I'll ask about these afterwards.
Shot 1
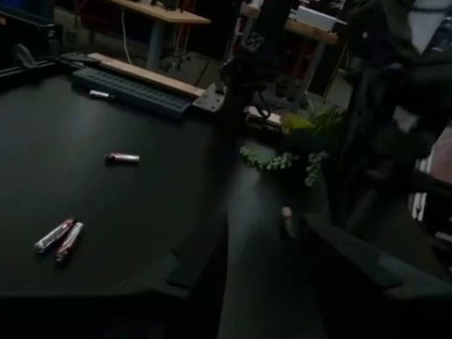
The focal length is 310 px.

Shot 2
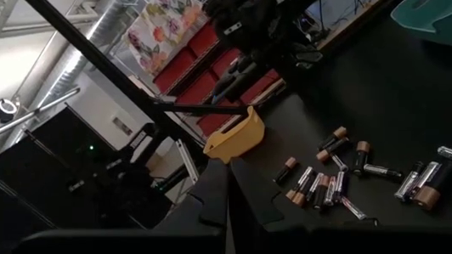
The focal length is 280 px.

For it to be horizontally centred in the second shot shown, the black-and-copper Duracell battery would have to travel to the left.
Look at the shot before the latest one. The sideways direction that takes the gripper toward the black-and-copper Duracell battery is left.
